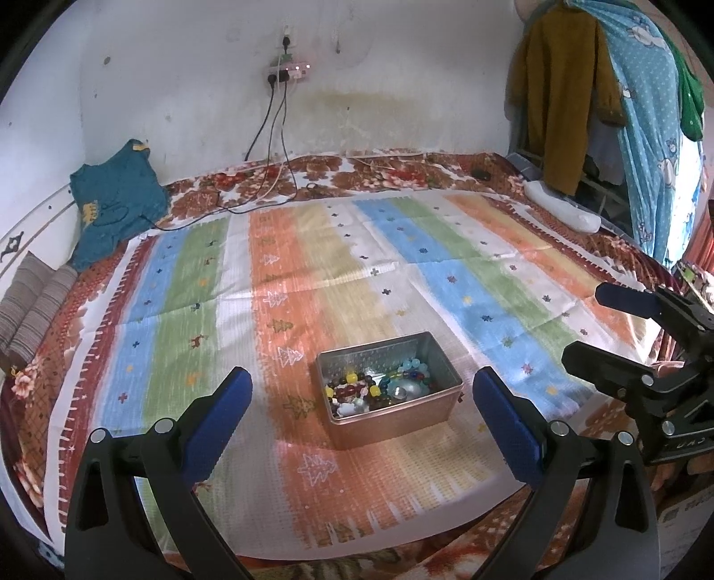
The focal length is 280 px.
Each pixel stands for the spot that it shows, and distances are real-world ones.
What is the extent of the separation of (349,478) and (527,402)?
8.90 inches

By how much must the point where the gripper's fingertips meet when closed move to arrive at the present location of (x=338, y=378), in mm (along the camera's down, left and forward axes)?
(71, 28, 200)

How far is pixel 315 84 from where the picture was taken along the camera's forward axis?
0.848 metres

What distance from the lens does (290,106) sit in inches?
34.77

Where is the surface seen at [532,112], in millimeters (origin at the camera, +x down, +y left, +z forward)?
(-866, -815, 904)

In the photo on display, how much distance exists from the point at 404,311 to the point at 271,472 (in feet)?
1.041

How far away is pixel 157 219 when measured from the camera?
2.327 feet

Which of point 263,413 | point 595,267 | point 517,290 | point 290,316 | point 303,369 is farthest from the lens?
point 595,267

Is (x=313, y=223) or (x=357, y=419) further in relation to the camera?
(x=313, y=223)

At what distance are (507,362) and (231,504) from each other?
39.9 centimetres

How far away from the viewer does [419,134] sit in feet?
3.610

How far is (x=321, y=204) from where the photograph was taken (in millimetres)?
787

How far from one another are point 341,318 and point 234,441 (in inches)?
9.76

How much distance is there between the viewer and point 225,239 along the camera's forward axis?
615 millimetres

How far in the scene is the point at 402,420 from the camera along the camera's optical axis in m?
0.256

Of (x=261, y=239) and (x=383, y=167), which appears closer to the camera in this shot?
(x=261, y=239)

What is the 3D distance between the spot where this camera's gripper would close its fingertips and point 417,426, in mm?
193

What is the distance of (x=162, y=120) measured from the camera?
28.37 inches

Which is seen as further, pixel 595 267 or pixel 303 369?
pixel 595 267

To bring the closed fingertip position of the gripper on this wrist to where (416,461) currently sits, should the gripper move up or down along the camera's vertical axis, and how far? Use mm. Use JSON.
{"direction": "down", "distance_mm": 142}

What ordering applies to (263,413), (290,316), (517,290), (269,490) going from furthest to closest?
1. (517,290)
2. (290,316)
3. (263,413)
4. (269,490)

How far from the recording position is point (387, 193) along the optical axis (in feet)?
2.943

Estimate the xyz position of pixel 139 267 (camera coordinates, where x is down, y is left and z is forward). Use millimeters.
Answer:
(-67, 559, 520)

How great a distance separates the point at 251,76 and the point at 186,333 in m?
0.990

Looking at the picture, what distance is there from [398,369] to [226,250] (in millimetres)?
474

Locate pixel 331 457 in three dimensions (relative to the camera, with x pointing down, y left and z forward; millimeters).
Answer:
(175, 32, 255)

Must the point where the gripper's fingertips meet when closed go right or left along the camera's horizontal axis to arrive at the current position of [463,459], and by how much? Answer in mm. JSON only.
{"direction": "right", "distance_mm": 111}
